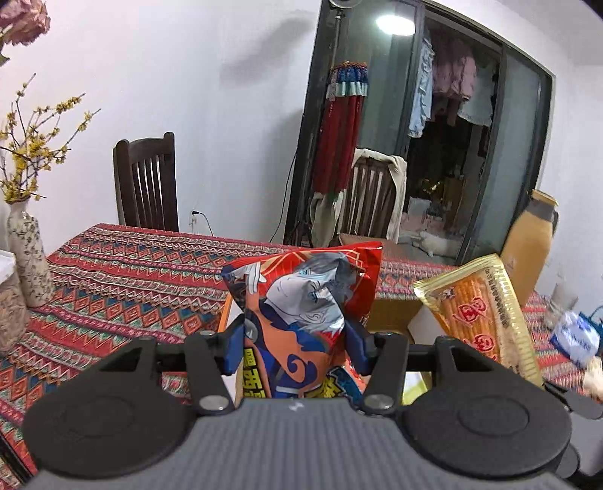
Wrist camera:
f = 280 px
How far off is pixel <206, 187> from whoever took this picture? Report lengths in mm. The depth is 1787 mm.
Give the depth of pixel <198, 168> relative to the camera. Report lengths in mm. It's roughly 1574 mm from the lens.
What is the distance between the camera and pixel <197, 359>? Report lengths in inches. Its depth is about 3 in.
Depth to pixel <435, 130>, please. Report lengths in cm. Close to 314 cm.
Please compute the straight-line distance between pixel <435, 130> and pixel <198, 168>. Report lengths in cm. I'd say 306 cm.
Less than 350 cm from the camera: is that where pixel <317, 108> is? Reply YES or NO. YES
